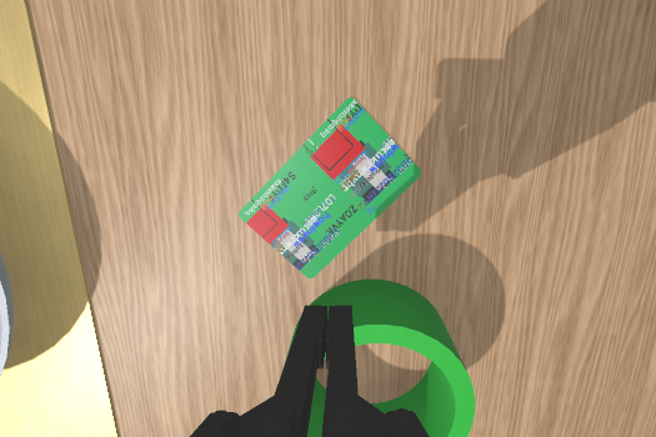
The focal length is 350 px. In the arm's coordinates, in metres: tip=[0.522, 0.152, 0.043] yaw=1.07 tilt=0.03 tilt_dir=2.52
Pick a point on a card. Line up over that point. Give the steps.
Card: at (330, 189)
Going straight down, the gripper lands at: (334, 270)
Offset right in the image ≈ -0.003 m
Offset up in the image ≈ 0.046 m
Image right, in the arm's axes = (cos(yaw), sin(yaw)) = (cos(1.07), sin(1.07)) = (0.480, 0.877)
Image up, in the arm's axes = (-sin(yaw), cos(yaw)) = (-0.877, 0.480)
Move = offset right × image right + offset up × image up = -0.003 × (0.480, 0.877) + 0.046 × (-0.877, 0.480) = (-0.042, 0.019) m
Goal = tip + move = (0.522, 0.152) + (-0.042, 0.019) = (0.480, 0.171) m
Length of the move = √((-0.042)² + 0.019²) = 0.046 m
Lined up before the move (within 0.02 m)? 0.046 ≥ 0.02, so no
